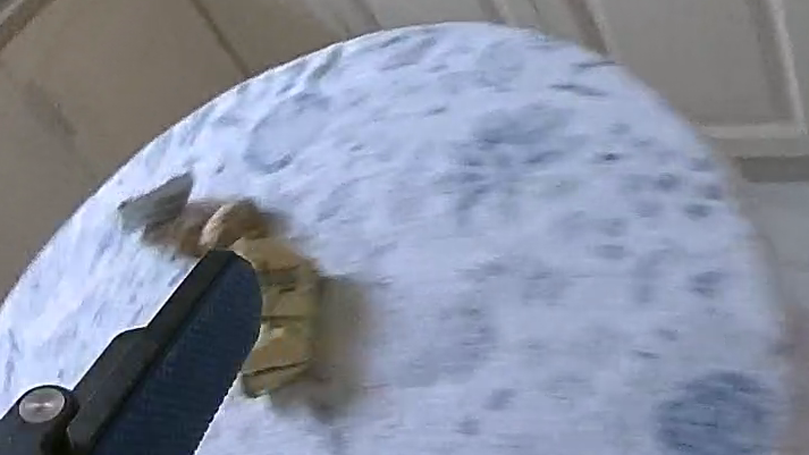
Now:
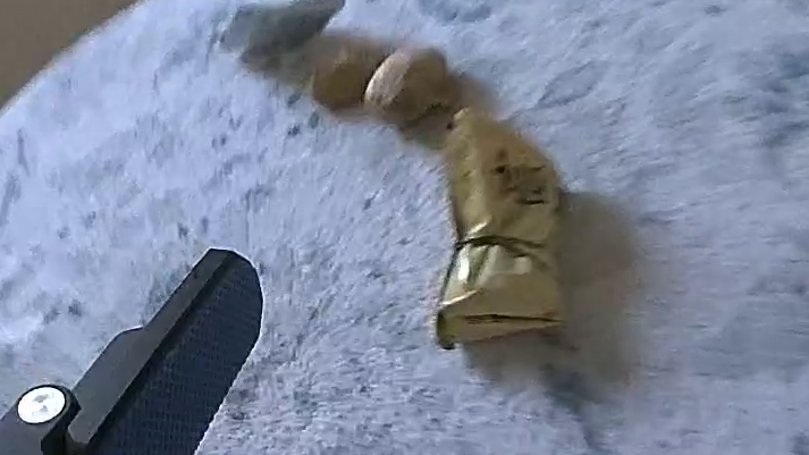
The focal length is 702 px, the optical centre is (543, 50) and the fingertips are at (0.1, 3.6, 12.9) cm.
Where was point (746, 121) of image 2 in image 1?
[447, 194]
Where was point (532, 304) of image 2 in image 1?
[286, 357]
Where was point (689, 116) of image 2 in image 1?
[410, 201]
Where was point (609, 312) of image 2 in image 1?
[350, 353]
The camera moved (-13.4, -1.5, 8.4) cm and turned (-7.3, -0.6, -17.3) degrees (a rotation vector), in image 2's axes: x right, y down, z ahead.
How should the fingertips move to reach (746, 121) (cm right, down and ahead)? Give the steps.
Same point in image 1: (447, 194)
Lens distortion: small
With the camera's turn undone = (447, 194) rotated by (7.3, 0.6, 17.3) degrees = (431, 71)
Disparity in x = 431 − 746 = -315 px
Pixels from centre = 431 − 543 = -112 px
Depth = (focal length × move right − pixels from centre × move ahead) / disparity = (702 × (-13.4) − (-112) × 8.4) / (-315) = (-9406.8 − (-940.8)) / (-315) = -8466 / (-315) = 26.9 cm
Right of the camera ≈ 8.0 cm
Down from the camera ≈ 2.9 cm
From the fingertips = (right, down, depth) − fingertips = (8.0, 2.9, 26.9) − (0.1, 3.6, 12.9) = (7.9, -0.7, 14.0) cm
Between the fingers? no
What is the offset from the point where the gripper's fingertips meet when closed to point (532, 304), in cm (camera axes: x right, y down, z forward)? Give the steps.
Same point in image 1: (286, 357)
Lens distortion: too large to triangulate
Estimated depth ≈ 19.8 cm
Right of the camera ≈ -0.3 cm
Down from the camera ≈ 7.5 cm
From the fingertips = (right, down, depth) − fingertips = (-0.3, 7.5, 19.8) − (0.1, 3.6, 12.9) = (-0.4, 3.9, 6.9) cm
Between the fingers? no
